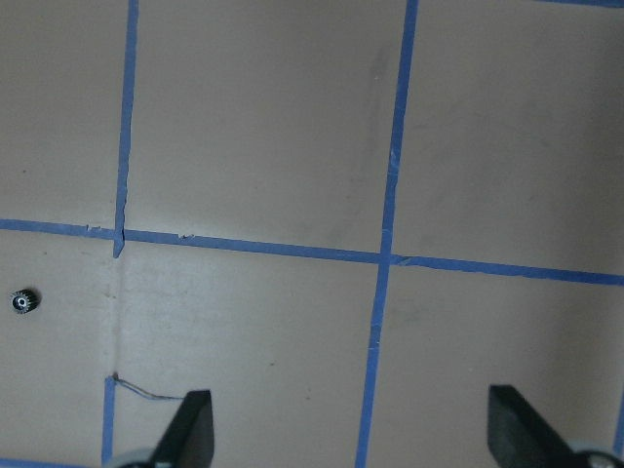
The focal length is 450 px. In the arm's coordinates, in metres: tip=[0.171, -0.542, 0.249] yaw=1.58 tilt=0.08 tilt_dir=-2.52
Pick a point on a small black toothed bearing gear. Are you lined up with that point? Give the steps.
Small black toothed bearing gear: at (24, 299)
Spot straight below the gripper: (341, 289)
Offset right in the image: about -0.293 m
Offset up in the image: about -0.006 m
Image right, in the arm's axes = (cos(yaw), sin(yaw)) = (cos(1.58), sin(1.58)) = (-0.009, 1.000)
Image up, in the arm's axes = (-sin(yaw), cos(yaw)) = (-1.000, -0.009)
Move = offset right * image right + offset up * image up = -0.293 * (-0.009, 1.000) + (-0.006) * (-1.000, -0.009) = (0.009, -0.293) m
Target = tip + move = (0.171, -0.542) + (0.009, -0.293) = (0.180, -0.835) m
Length of the move = sqrt(0.009^2 + (-0.293)^2) = 0.293 m
Lined up (within 0.02 m)? 0.293 >= 0.02, so no
